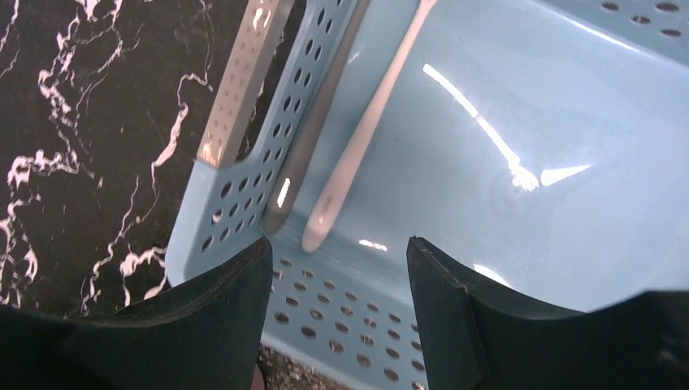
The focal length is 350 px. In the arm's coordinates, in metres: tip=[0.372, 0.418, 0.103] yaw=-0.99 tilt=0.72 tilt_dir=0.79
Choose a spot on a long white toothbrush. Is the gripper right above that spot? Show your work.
Long white toothbrush: at (331, 201)
Going straight down, the gripper lands at: (352, 205)
Error right in the picture ≈ -0.014 m
Error up in the picture ≈ 0.003 m
Picture right, in the arm's axes = (cos(yaw), sin(yaw)) = (cos(-0.99), sin(-0.99)) = (0.549, -0.836)
Picture up, in the arm's axes = (-sin(yaw), cos(yaw)) = (0.836, 0.549)
Move = error right · picture right + error up · picture up = -0.014 · (0.549, -0.836) + 0.003 · (0.836, 0.549) = (-0.005, 0.013) m
Goal = tip + move = (0.372, 0.418) + (-0.005, 0.013) = (0.367, 0.431) m
Distance to move = √((-0.005)² + 0.013²) = 0.014 m
Lined up (within 0.02 m)? 0.014 < 0.02, so yes
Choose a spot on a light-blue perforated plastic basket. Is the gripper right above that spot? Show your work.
Light-blue perforated plastic basket: at (525, 166)
Going straight down, the gripper lands at: (352, 205)
Error right in the picture ≈ 0.101 m
Error up in the picture ≈ 0.026 m
Picture right, in the arm's axes = (cos(yaw), sin(yaw)) = (cos(-0.99), sin(-0.99)) = (0.549, -0.836)
Picture up, in the arm's axes = (-sin(yaw), cos(yaw)) = (0.836, 0.549)
Move = error right · picture right + error up · picture up = 0.101 · (0.549, -0.836) + 0.026 · (0.836, 0.549) = (0.077, -0.070) m
Goal = tip + move = (0.372, 0.418) + (0.077, -0.070) = (0.449, 0.348) m
Distance to move = √(0.077² + (-0.070)²) = 0.104 m
Lined up (within 0.02 m)? 0.104 ≥ 0.02, so no
